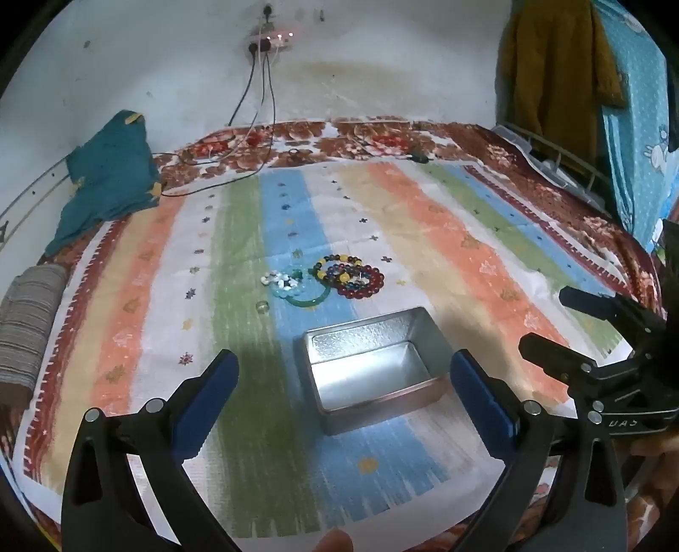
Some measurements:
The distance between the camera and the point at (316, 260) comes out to 0.436 m.
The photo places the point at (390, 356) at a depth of 0.306 m.
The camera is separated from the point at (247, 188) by 0.629 m.
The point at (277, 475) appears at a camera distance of 0.193 m.
